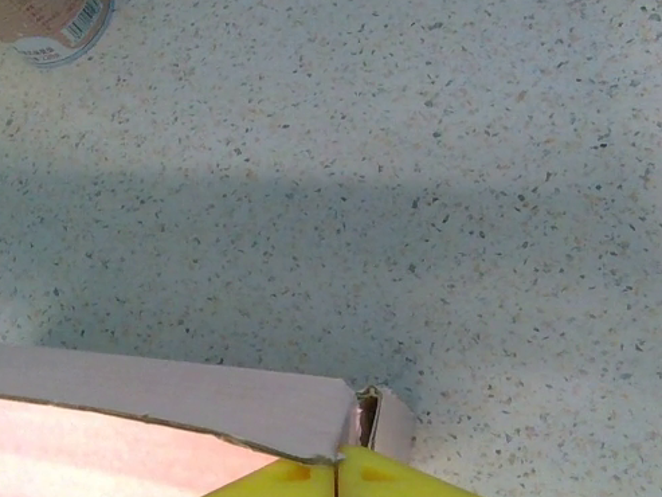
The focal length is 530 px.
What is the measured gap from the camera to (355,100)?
0.898 ft

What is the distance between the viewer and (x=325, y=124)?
0.897ft

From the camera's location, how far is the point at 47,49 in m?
0.312

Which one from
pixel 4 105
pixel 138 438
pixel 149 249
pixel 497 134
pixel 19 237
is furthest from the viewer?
pixel 4 105

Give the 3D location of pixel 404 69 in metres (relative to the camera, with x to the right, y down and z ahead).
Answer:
(0.038, -0.091, 0.273)

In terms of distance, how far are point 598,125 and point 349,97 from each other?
11.9cm

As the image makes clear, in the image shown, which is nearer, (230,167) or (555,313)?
(555,313)

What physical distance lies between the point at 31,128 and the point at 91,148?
0.155 ft

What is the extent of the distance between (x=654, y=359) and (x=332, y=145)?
0.173 metres

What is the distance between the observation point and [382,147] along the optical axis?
26.3cm

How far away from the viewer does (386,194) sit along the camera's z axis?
255 millimetres

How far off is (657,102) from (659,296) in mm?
89

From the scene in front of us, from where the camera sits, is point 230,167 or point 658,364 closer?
point 658,364

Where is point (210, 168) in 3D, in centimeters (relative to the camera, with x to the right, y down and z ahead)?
(-6.4, -4.2, 28.1)

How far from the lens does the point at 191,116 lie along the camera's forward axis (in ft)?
0.962

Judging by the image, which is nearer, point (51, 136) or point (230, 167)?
point (230, 167)

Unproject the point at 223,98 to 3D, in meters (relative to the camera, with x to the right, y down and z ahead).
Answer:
(-0.059, -0.082, 0.292)

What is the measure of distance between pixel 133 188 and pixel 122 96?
0.060 meters

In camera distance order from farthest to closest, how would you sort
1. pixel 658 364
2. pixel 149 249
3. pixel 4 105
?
pixel 4 105, pixel 149 249, pixel 658 364

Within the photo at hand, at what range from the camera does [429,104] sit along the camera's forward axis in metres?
0.264

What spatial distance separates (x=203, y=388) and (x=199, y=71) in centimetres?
23.7

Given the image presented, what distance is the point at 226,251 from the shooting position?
265 mm

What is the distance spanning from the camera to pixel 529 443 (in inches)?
8.31
